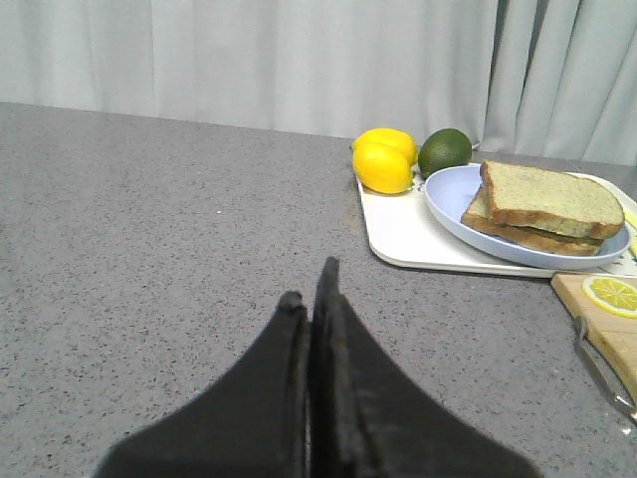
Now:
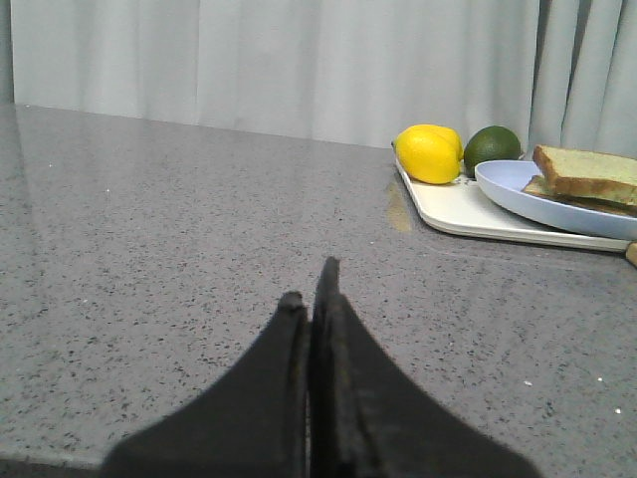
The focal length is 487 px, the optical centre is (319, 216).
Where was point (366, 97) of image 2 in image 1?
[327, 88]
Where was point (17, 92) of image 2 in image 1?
out of view
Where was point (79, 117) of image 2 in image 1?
[34, 111]
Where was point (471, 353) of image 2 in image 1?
hidden
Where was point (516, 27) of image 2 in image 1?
[474, 22]
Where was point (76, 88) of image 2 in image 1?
[28, 79]
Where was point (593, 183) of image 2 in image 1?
[527, 215]
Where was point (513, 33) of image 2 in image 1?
[471, 28]
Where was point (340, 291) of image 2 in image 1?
hidden
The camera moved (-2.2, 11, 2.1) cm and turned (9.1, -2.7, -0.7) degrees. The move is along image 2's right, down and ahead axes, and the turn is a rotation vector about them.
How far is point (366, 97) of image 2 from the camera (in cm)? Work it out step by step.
In image 1: (327, 88)
Lens distortion: small
Corrected for the turn = (327, 88) rotated by (-9.1, 2.7, 0.7) degrees = (351, 168)
Parallax in y = 168 - 97 = 71 px
Pixels from centre = 168 - 216 = -48 px
Depth = (focal length * move down - pixels from centre * move ahead) / parallax = (487 * 11 - (-48) * 2.1) / 71 = (5357 - (-100.8)) / 71 = 5457.8 / 71 = 76.9 cm
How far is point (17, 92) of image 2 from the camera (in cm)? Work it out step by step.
In image 1: out of view, so can't triangulate
Depth by eye: about 77.8 cm
